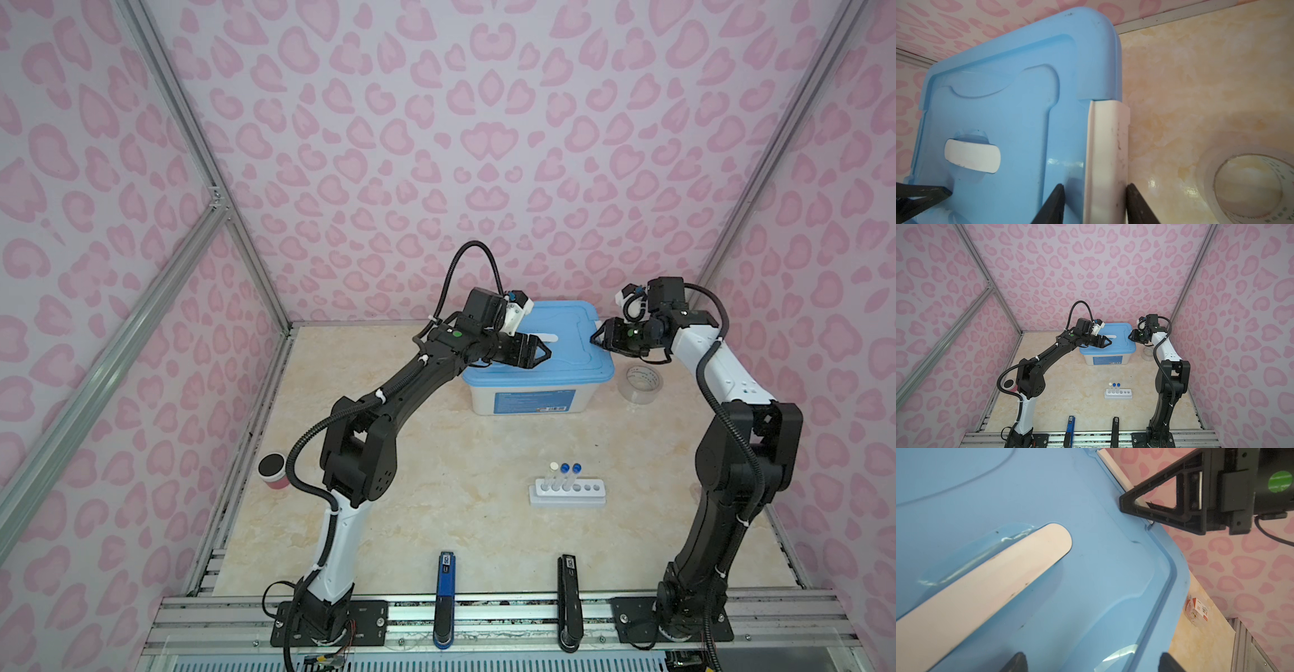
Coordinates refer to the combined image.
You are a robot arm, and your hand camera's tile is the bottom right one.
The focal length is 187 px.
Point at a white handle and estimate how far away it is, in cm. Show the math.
Location: (969, 604)
Opposite edges: (955, 581), (984, 622)
Apparent size = √((984 − 955)² + (622 − 581)²) = 50 px
Real size ≈ 2.4 cm
Depth = focal length × real size ÷ apparent size = 187 × 2.4 ÷ 50 = 9.0 cm
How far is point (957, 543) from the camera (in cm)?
10.3
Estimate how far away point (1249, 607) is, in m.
0.56
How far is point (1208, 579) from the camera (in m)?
0.60
